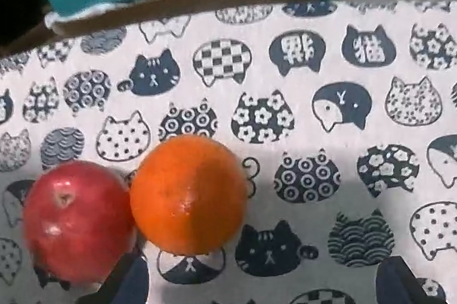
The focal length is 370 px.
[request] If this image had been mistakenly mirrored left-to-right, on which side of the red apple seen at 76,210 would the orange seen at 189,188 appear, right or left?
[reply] left
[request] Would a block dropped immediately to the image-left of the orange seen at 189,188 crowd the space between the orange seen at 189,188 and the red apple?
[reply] yes
